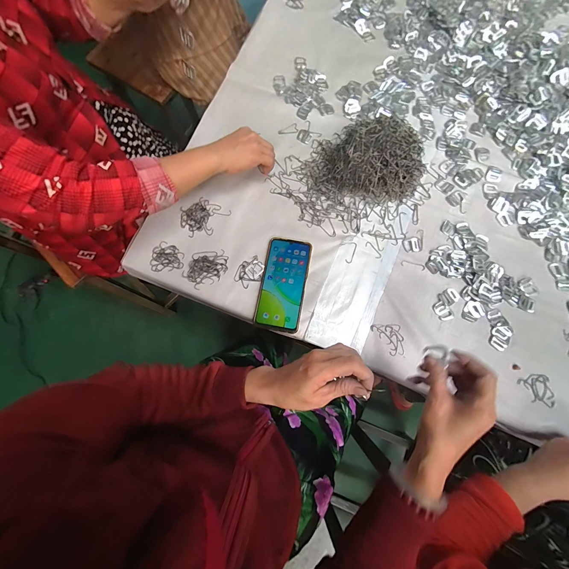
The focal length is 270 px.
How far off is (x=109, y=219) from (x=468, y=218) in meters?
0.61

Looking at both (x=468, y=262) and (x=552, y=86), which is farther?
(x=552, y=86)

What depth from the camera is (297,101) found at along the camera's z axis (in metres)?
0.58

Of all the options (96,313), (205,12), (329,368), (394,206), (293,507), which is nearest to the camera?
(329,368)

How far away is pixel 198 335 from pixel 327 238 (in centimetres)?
98.5

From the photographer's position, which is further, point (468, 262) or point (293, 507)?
point (468, 262)

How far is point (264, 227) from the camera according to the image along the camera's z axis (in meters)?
0.52

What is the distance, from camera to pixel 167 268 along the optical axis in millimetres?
500

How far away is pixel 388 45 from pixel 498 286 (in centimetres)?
58.2

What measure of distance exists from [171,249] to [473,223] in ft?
1.87

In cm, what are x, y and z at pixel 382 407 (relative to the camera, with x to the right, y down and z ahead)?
(35.5, 44.9, 99.4)

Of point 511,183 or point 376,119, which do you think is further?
point 511,183

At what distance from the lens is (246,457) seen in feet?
1.22

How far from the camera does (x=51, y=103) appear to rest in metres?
0.41

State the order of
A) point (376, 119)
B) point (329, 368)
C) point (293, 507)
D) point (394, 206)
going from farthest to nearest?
point (394, 206)
point (376, 119)
point (293, 507)
point (329, 368)

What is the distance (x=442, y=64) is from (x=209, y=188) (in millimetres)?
583

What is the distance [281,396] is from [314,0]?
89.6 centimetres

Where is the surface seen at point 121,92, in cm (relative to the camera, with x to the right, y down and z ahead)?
(-64.7, -76.6, 108.5)

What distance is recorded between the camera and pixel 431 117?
0.57 meters

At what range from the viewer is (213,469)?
284 mm

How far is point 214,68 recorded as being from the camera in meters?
0.77

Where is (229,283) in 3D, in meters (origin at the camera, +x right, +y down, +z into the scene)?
(-0.101, -0.002, 0.496)

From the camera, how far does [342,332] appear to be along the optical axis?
0.48 meters
